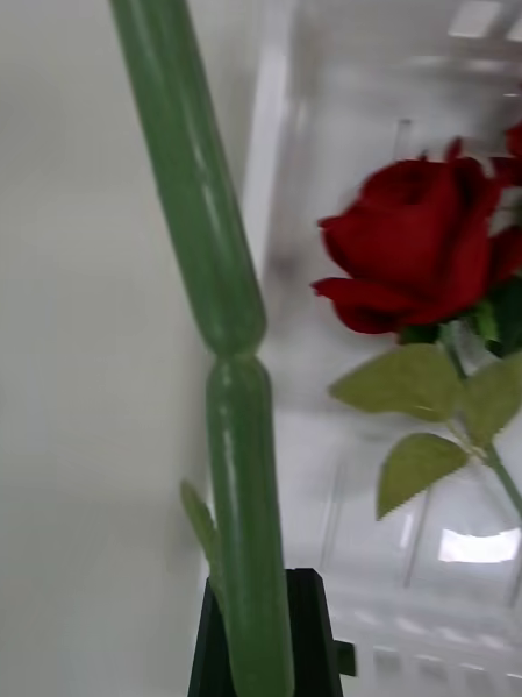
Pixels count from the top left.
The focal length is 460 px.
<question>Point 377,122 is how far from the camera in centimeters? A rough figure will do.</question>
<answer>I'd say 23 cm.</answer>
<question>Is the separation between point 158,388 and the camera under 10 cm? Return a boolean.</question>
<answer>false</answer>
<question>If you measured from the camera, would point 495,420 or point 121,320 be closer?</question>
<answer>Point 495,420 is nearer.</answer>
